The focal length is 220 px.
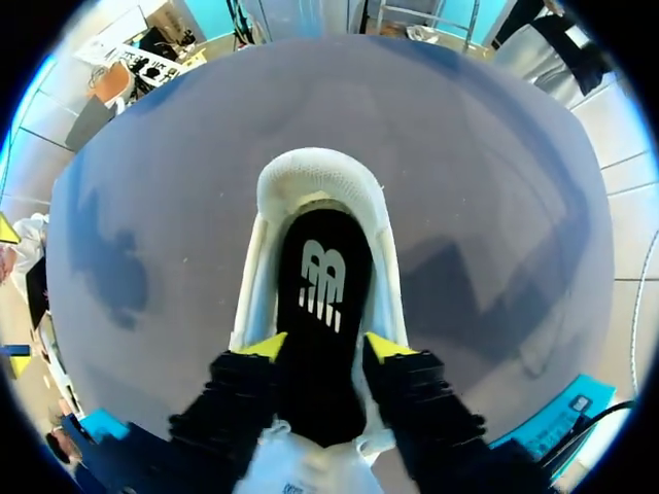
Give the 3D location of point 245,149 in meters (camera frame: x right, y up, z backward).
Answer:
(-0.083, 0.103, -0.191)

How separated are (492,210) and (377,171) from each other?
133 millimetres

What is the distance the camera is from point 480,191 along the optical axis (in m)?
0.181

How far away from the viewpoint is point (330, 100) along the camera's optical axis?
19.1 cm

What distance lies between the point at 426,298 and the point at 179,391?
302 mm

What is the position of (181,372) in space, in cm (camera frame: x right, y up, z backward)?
(-16.9, -13.9, -18.1)

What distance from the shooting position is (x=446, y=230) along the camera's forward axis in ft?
0.594

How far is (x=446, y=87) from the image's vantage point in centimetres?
18.8

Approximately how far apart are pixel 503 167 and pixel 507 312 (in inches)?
6.62

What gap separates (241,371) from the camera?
6.9 cm

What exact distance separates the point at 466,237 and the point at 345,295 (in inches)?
5.44

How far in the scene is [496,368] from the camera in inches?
6.72

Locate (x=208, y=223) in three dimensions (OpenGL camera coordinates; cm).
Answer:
(-11.6, 2.7, -18.8)

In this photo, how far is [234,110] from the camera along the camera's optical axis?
194mm

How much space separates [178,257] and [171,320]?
0.071 metres

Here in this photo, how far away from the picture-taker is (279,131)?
0.624 ft

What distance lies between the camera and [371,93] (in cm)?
19.0

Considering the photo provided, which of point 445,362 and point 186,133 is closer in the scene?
point 445,362

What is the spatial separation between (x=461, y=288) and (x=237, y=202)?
22.8cm
